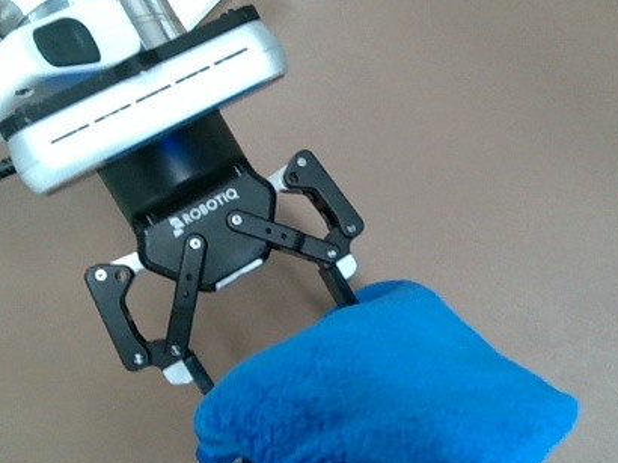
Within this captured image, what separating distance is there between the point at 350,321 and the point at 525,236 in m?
0.38

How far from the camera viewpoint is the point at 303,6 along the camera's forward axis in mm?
596

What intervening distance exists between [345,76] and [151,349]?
0.36 metres

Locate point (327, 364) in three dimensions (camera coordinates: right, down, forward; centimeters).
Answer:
(0.5, 3.4, 15.1)

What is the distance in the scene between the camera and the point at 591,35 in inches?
20.63

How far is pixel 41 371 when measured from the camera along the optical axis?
0.58 m

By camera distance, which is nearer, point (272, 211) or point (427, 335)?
point (427, 335)

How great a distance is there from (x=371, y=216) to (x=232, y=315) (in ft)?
0.52

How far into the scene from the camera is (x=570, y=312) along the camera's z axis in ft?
1.58

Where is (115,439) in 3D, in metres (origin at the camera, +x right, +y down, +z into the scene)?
(-0.180, 0.194, 0.546)

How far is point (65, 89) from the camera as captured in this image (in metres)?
0.23

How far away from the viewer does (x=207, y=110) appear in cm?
24.1

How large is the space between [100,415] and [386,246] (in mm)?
312

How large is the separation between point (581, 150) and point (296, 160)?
31.3 cm

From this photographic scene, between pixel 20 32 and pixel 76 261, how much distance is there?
39.6 cm

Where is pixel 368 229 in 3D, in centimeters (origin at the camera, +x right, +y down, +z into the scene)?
(5.5, -0.1, 53.3)

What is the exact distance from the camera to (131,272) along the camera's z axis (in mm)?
302

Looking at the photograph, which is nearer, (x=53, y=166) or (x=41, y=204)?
(x=53, y=166)

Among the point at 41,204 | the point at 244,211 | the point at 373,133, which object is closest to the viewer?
the point at 244,211

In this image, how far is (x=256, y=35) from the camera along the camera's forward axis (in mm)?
244

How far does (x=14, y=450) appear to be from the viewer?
0.57 m

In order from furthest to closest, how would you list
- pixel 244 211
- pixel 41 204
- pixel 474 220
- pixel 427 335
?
pixel 41 204
pixel 474 220
pixel 244 211
pixel 427 335

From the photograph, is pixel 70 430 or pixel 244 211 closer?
pixel 244 211
